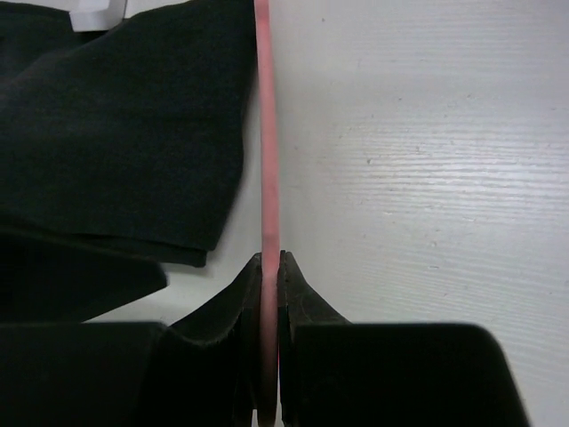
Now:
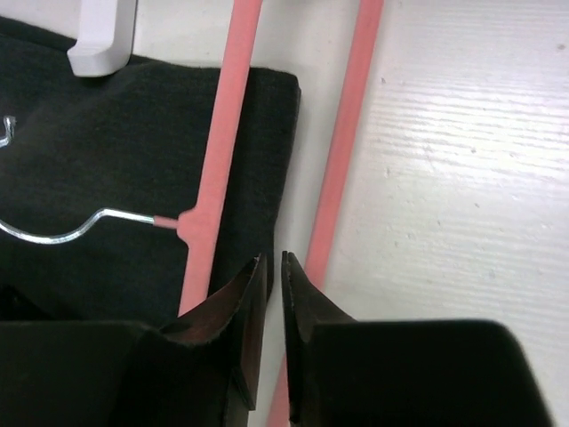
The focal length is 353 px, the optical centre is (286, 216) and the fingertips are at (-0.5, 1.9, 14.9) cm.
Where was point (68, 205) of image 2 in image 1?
[65, 127]
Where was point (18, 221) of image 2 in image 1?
[18, 147]
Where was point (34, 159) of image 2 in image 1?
[36, 90]
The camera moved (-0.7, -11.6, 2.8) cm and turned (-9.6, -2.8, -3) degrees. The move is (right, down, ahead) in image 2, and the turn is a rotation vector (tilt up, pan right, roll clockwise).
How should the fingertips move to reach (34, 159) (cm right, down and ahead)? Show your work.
Match in image 1: (36, 90)
Lens distortion: small
Without the rotation = (36, 90) rotated by (9.6, 2.8, 3) degrees = (51, 11)
Parallax in y = 11 - 159 = -148 px
Pixels from centre = 11 - 216 = -205 px
Depth = (focal length · move down - pixels from centre · move ahead) / parallax = (353 · (-11.6) - (-205) · 2.8) / (-148) = (-4094.8 - (-574)) / (-148) = -3520.8 / (-148) = 23.8 cm
Right of the camera ≈ -17.3 cm
Down from the camera ≈ -3.9 cm
From the fingertips = (right, down, depth) - fingertips = (-17.3, -3.9, 23.8) - (-0.5, 1.9, 14.9) = (-16.8, -5.8, 8.9) cm
If I closed now, would that point be between the fingertips? no
